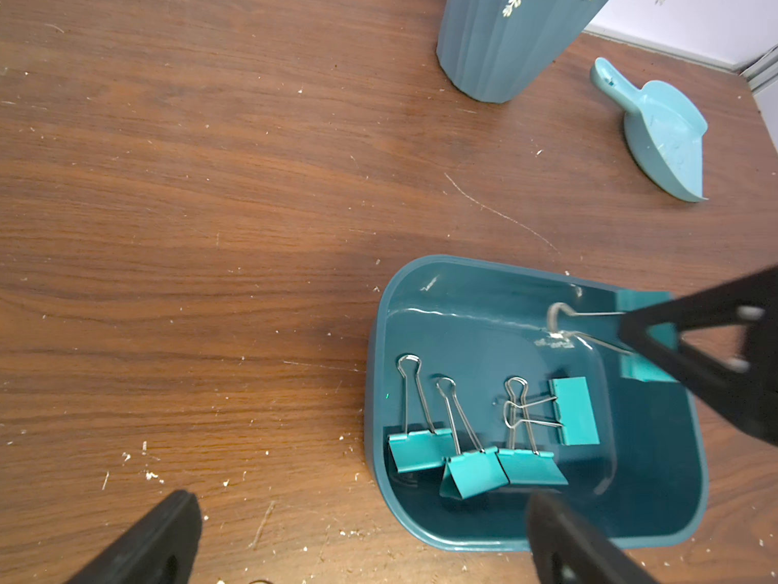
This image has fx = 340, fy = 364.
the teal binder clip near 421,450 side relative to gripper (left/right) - Right.
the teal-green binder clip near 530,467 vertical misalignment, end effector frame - Down: 140 millimetres.
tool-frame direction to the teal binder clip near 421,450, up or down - Down.
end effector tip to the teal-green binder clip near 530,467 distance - 227 millimetres.
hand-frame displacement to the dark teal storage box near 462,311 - Right: 90 millimetres, down: 57 millimetres and forward: 198 millimetres.
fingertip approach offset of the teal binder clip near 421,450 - 112 millimetres.
